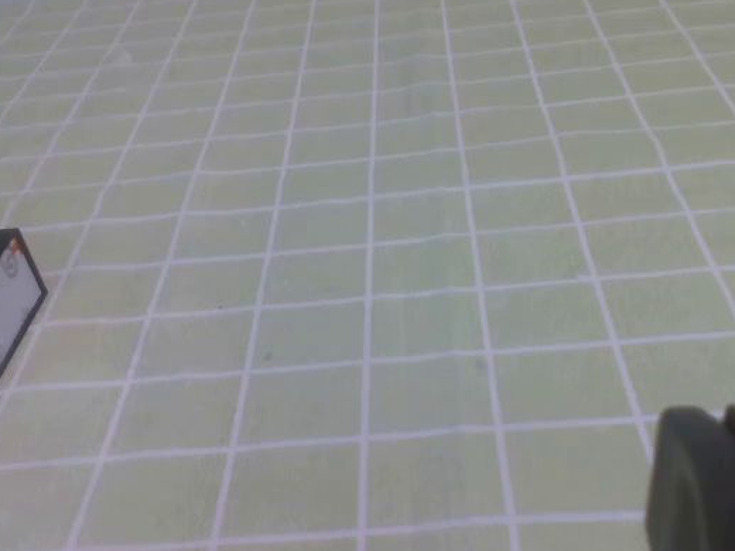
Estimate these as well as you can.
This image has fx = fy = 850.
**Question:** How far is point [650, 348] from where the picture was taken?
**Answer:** Somewhere near 334 millimetres.

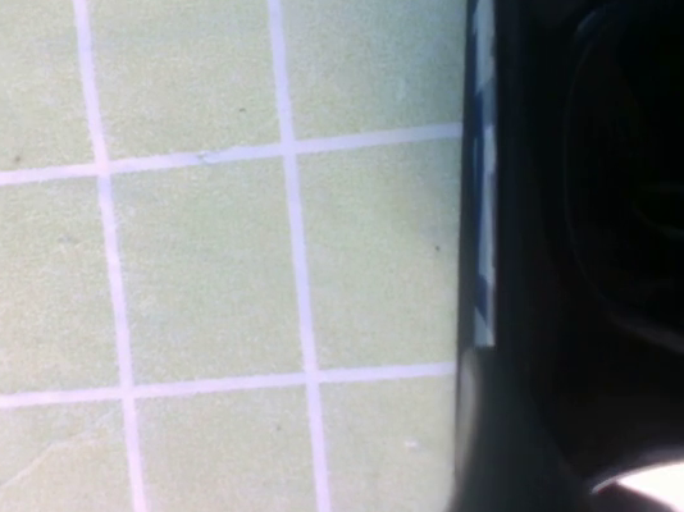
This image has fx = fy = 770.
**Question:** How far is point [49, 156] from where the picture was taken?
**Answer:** Somewhere near 161 millimetres.

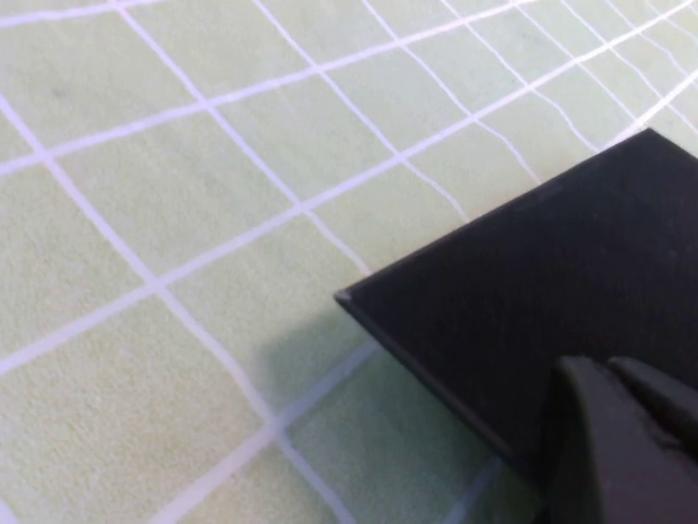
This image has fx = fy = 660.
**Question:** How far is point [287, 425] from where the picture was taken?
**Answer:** Somewhere near 137 millimetres.

